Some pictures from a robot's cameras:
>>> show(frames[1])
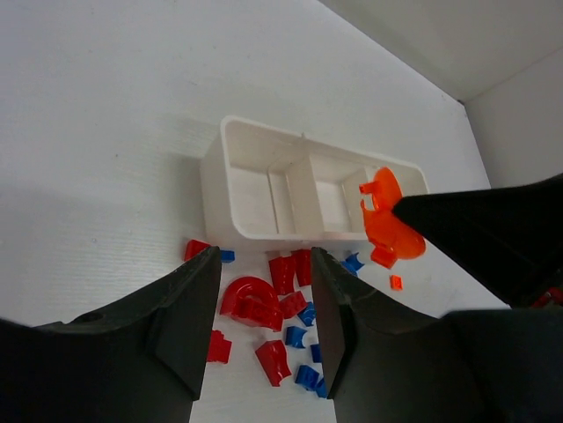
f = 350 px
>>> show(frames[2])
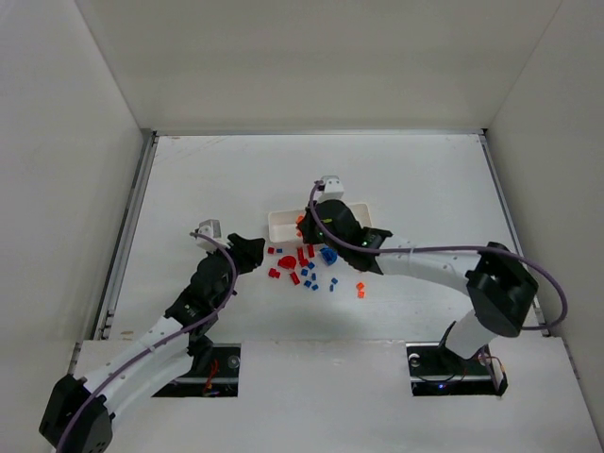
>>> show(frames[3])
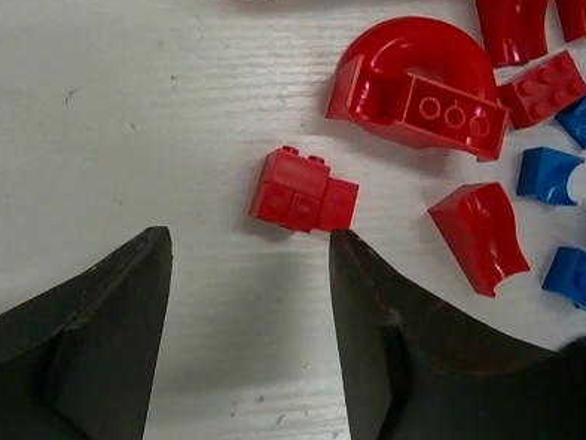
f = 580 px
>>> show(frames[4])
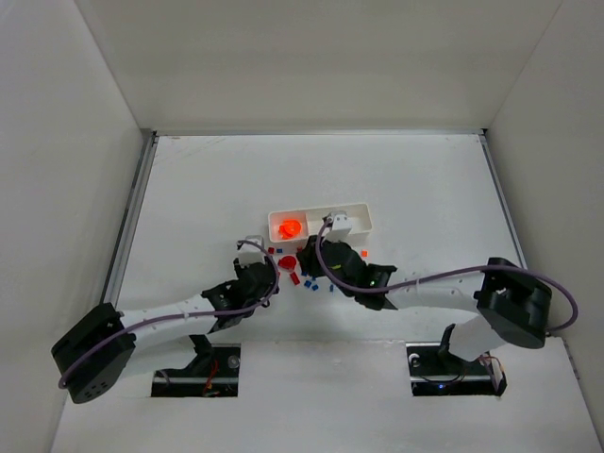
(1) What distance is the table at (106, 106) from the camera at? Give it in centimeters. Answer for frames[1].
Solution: Roughly 27.0 centimeters.
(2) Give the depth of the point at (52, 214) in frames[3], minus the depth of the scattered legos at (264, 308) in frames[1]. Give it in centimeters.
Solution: -11.6 centimeters.
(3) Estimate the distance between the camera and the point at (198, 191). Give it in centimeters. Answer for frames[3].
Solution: Roughly 16.7 centimeters.
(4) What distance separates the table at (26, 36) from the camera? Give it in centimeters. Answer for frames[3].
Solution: Roughly 15.6 centimeters.
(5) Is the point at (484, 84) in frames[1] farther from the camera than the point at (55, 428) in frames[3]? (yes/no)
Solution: Yes.
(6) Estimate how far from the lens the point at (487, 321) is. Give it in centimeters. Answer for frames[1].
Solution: Roughly 3.3 centimeters.
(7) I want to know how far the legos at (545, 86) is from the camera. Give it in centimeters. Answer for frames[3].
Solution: Roughly 18.1 centimeters.
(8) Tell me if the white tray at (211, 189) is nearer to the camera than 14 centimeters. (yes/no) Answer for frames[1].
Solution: No.
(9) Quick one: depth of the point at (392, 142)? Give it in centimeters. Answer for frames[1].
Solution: Roughly 54.0 centimeters.
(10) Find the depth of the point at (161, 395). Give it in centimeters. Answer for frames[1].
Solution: Roughly 7.6 centimeters.
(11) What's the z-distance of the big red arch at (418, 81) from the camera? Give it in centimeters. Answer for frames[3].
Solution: Roughly 16.1 centimeters.
